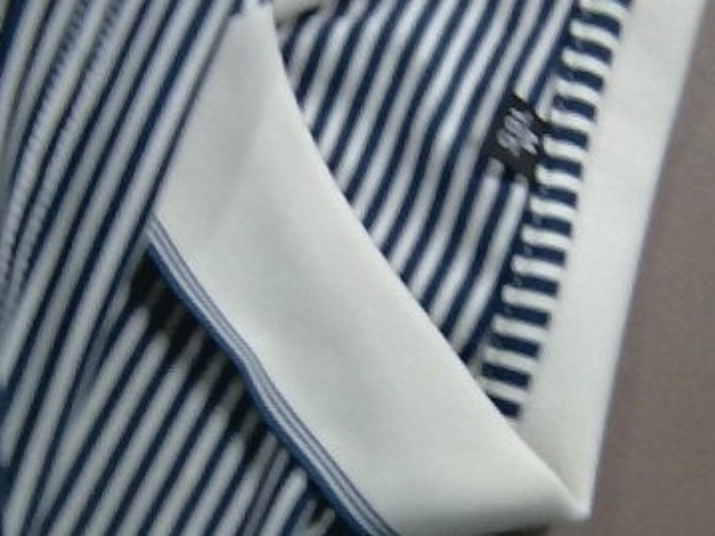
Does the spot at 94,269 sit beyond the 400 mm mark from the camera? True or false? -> False
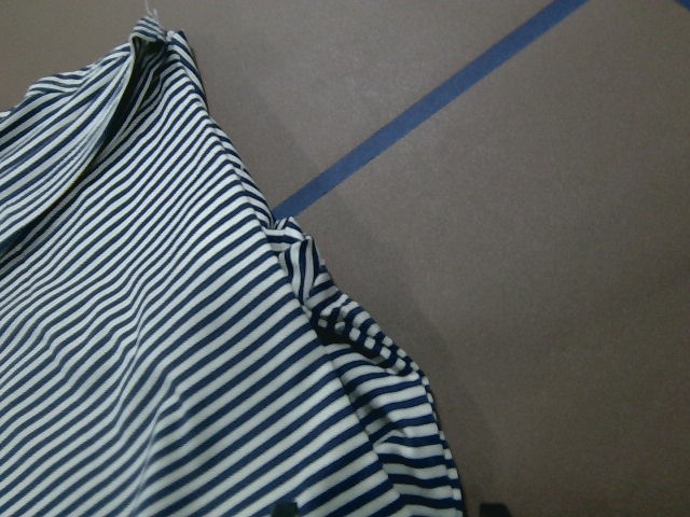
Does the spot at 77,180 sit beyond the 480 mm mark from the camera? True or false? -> False
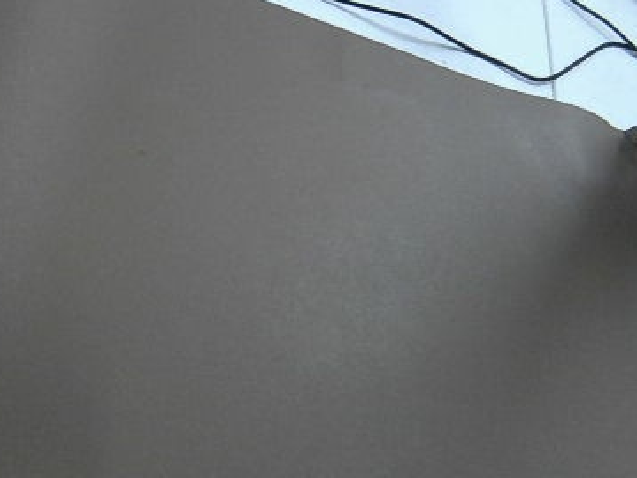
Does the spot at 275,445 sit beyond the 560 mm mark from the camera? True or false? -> False
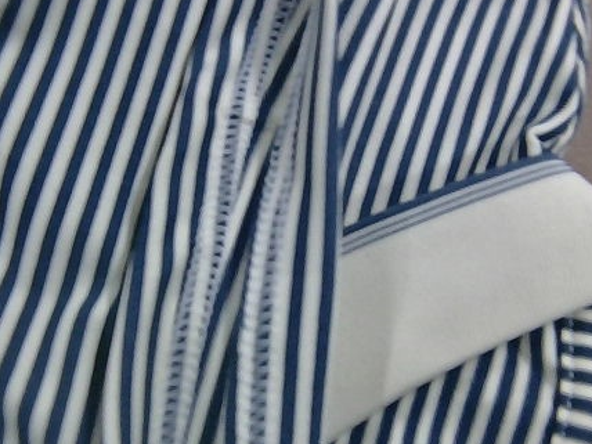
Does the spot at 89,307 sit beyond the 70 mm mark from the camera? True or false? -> True
